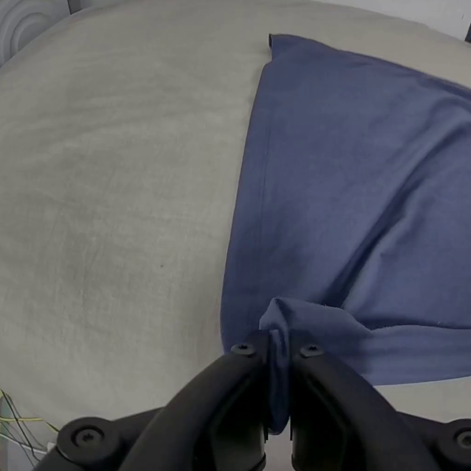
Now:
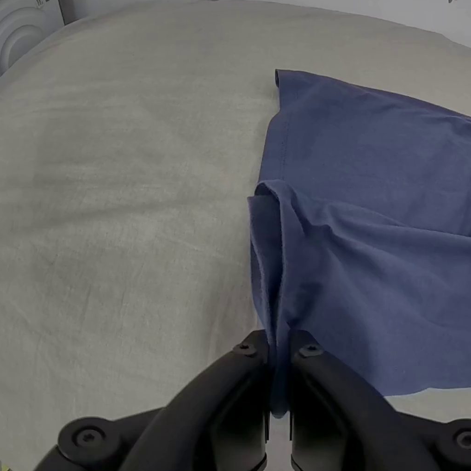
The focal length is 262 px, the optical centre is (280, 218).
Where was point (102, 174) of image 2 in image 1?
[126, 100]
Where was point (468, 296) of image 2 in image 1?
[429, 180]
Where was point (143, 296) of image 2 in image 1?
[159, 165]
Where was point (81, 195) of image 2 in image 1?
[108, 113]
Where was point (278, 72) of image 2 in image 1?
[271, 36]
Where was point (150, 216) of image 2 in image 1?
[168, 119]
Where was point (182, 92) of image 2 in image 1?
[192, 51]
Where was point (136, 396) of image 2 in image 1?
[142, 235]
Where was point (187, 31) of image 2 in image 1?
[191, 14]
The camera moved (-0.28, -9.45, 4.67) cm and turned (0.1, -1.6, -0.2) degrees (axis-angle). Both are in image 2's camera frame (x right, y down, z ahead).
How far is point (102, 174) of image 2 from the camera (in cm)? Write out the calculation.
In image 1: (126, 100)
Lens distortion: too large to triangulate
Depth ≈ 20.4 cm
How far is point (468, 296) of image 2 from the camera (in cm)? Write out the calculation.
In image 1: (429, 180)
Lens distortion: too large to triangulate
Depth ≈ 16.2 cm
